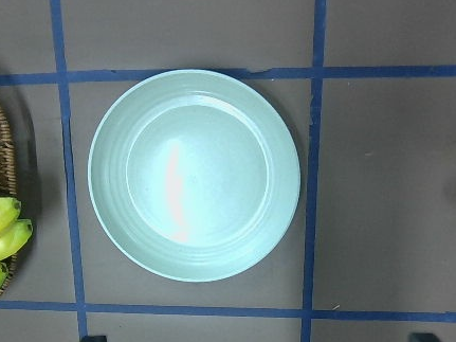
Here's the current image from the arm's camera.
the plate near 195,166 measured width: 20 centimeters.
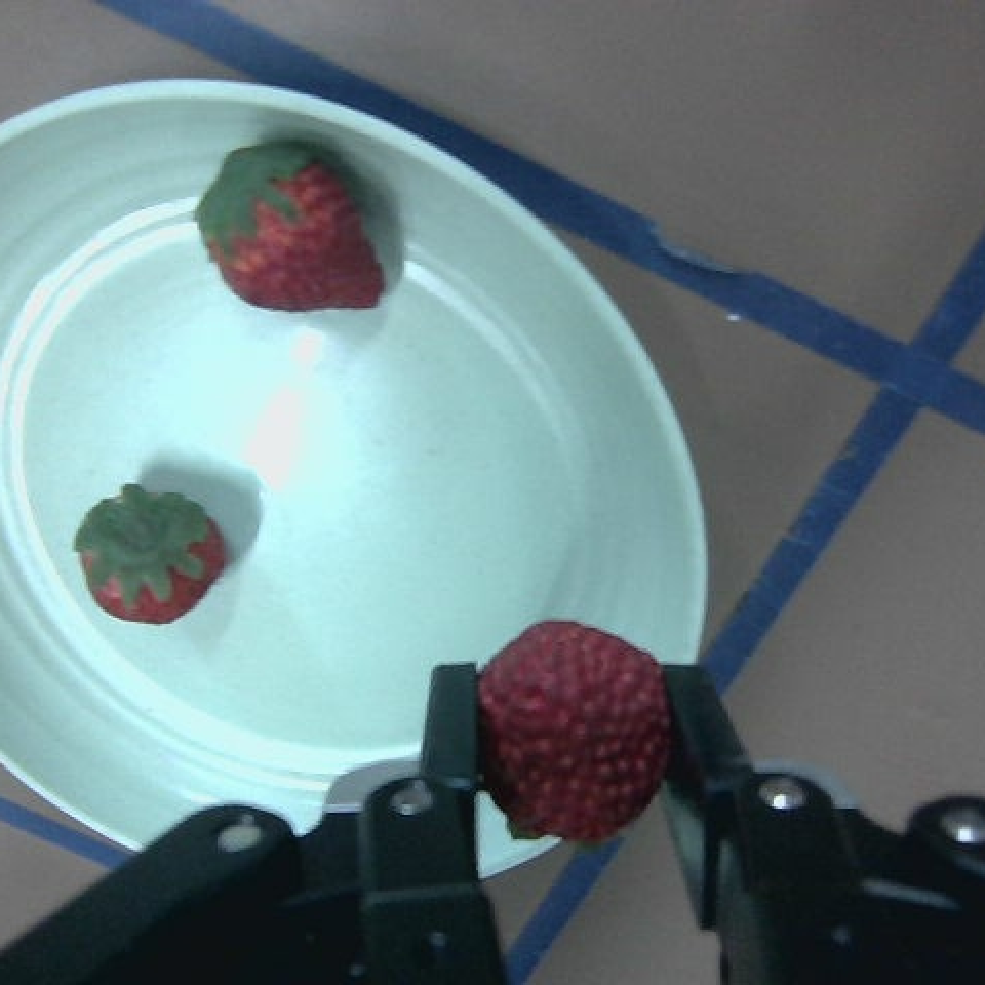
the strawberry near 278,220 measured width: 3 centimeters.
